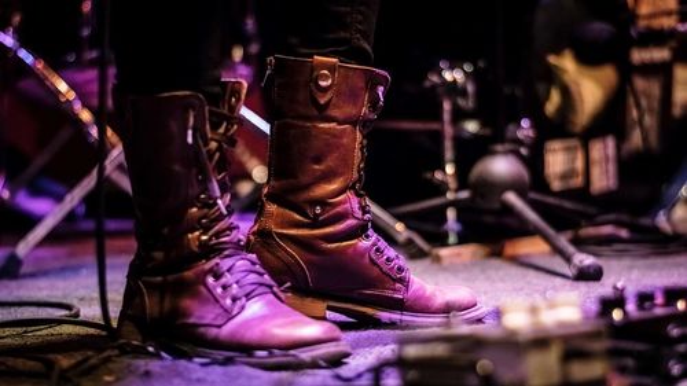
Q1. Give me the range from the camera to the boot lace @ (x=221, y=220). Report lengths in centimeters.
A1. Roughly 164.3 centimeters from the viewpoint.

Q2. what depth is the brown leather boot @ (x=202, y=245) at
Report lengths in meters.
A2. Close to 1.617 meters.

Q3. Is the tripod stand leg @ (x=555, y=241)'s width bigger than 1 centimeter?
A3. yes

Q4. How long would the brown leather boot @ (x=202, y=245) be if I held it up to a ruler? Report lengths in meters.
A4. 0.347 meters, roughly.

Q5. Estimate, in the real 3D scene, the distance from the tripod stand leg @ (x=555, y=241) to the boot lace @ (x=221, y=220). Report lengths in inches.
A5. Around 38.1 inches, point to point.

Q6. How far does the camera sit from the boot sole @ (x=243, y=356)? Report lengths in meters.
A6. The boot sole @ (x=243, y=356) sits about 1.565 meters away.

